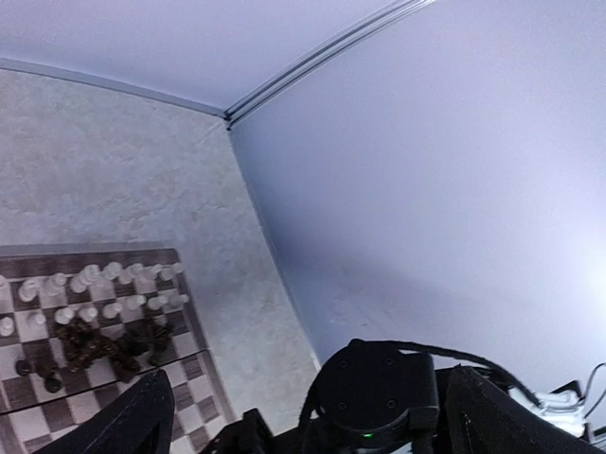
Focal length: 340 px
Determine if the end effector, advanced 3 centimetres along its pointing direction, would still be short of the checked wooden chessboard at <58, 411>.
Yes.
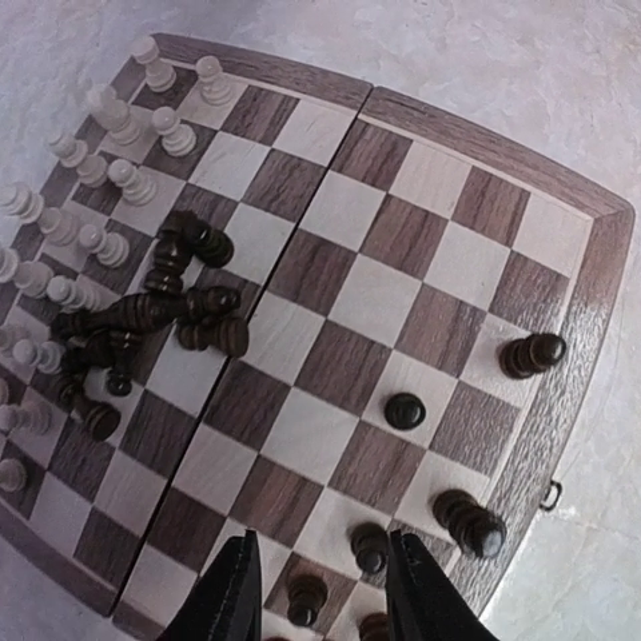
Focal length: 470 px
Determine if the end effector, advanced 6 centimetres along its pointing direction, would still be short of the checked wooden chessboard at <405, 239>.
Yes.
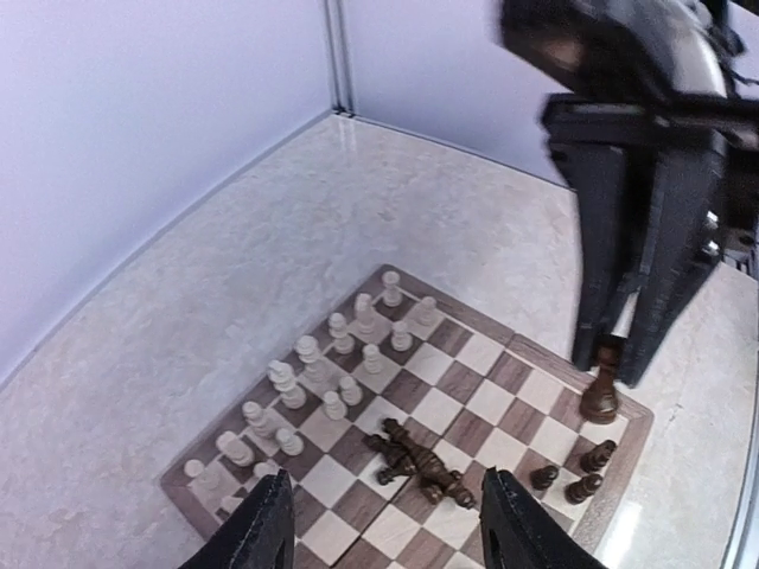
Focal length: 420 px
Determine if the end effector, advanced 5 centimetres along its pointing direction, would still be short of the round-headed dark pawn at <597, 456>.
Yes.
